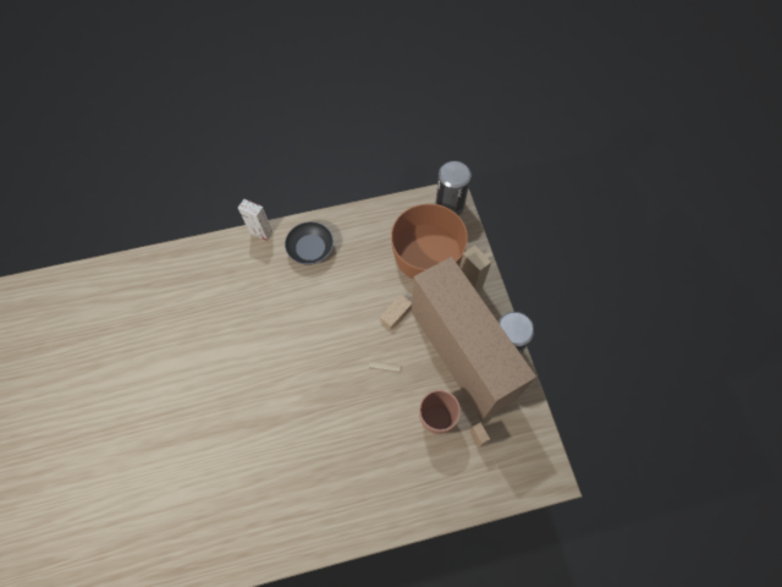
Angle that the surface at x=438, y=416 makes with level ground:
1°
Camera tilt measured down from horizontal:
66°
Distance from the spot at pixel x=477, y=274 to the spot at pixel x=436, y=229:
19.2 centimeters
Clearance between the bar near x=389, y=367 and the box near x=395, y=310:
7.4 centimeters
